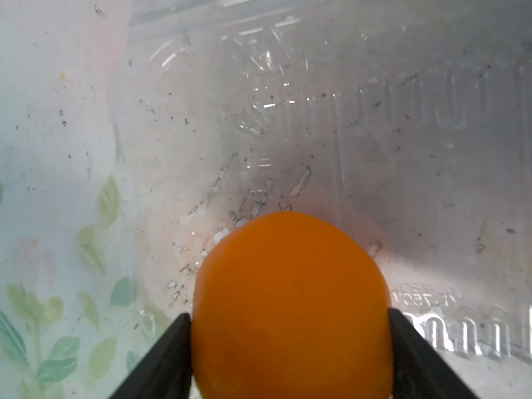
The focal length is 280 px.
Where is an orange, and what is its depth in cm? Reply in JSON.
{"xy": [291, 336], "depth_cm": 7.7}
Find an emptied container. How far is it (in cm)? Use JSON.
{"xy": [406, 74], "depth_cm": 12.0}
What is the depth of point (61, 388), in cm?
19.3
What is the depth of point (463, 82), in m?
0.11
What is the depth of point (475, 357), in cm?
12.1
